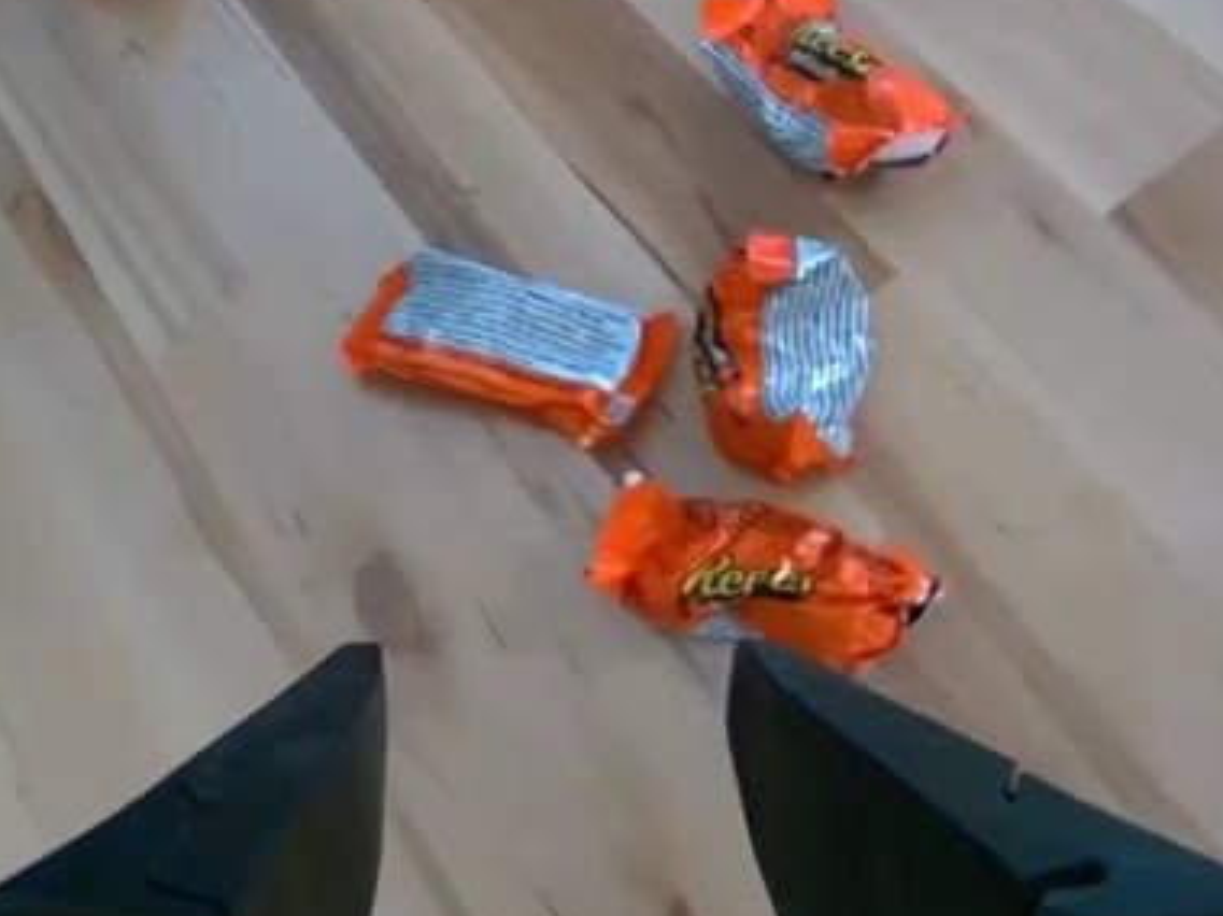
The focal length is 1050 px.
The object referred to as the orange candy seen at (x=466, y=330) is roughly 8.0 centimeters long.
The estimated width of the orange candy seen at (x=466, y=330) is 3.3 centimeters.
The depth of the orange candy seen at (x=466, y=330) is 27.3 centimeters.
